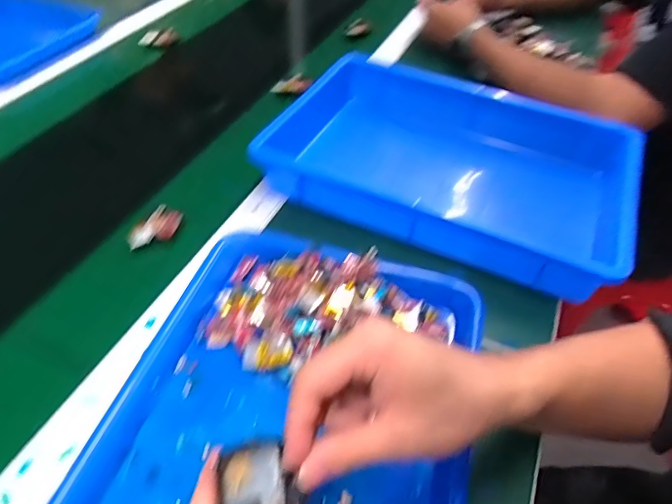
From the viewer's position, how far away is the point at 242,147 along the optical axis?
553 mm

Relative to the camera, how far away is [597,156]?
0.543m

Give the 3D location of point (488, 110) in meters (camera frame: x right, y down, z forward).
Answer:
(0.186, -0.173, 0.578)

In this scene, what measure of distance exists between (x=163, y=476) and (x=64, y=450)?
7.7 centimetres

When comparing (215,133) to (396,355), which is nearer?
(396,355)

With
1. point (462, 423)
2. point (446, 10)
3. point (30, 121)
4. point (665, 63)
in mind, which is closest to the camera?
point (462, 423)

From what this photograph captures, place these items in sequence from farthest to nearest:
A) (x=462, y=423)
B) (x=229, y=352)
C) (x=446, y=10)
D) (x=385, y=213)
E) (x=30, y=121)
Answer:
(x=446, y=10) → (x=30, y=121) → (x=385, y=213) → (x=229, y=352) → (x=462, y=423)

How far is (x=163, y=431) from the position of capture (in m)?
0.347

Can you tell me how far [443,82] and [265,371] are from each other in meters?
0.414

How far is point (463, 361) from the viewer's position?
0.262 m

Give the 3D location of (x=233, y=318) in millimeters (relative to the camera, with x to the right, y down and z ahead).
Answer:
(-87, 57, 406)

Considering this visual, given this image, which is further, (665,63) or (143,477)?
(665,63)

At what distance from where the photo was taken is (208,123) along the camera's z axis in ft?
4.665

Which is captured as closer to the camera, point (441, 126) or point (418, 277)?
point (418, 277)

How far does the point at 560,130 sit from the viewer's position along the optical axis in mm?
545

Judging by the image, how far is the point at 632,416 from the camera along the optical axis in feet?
1.093

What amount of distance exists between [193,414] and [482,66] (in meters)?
0.673

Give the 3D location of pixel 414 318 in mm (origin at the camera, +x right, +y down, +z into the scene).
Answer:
(68, 57, 410)

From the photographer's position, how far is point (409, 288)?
16.97 inches

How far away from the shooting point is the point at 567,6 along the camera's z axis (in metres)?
0.908

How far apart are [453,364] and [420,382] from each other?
2.4cm

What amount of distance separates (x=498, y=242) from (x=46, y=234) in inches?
32.60

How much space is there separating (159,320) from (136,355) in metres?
0.036
